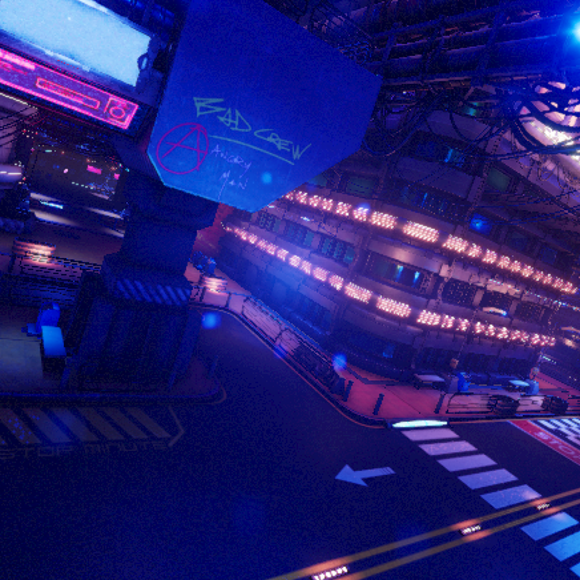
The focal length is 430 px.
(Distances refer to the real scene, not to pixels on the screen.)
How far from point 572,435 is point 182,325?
1041 inches

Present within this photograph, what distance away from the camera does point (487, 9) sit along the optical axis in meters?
13.4

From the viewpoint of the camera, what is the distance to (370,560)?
11777 mm

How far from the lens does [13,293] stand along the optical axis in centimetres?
2094

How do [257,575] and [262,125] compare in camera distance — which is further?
[262,125]

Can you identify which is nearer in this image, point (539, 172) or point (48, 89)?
point (48, 89)

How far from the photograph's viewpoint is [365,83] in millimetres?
14798

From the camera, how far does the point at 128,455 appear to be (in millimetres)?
12609

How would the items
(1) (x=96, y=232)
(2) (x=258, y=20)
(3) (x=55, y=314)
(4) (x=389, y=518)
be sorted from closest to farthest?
(2) (x=258, y=20) < (4) (x=389, y=518) < (3) (x=55, y=314) < (1) (x=96, y=232)

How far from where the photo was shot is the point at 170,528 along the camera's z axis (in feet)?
35.0

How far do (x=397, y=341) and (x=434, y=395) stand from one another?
3.96m

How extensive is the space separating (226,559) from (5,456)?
6021mm

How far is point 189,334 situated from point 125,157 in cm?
720

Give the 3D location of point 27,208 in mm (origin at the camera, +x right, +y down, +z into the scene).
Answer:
(-23494, -7467, 38157)

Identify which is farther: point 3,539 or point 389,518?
point 389,518

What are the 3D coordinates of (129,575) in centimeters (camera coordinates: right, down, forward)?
(-324, 575, 922)

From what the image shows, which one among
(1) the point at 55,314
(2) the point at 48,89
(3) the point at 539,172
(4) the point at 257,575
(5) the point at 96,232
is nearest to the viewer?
(4) the point at 257,575

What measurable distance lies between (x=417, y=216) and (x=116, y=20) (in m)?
18.9

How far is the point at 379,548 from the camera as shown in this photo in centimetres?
1232

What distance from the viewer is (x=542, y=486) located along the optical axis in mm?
19451

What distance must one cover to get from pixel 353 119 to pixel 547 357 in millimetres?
56196

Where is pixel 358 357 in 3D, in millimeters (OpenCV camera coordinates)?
(4264, 4034, 26571)

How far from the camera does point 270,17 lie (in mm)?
12310
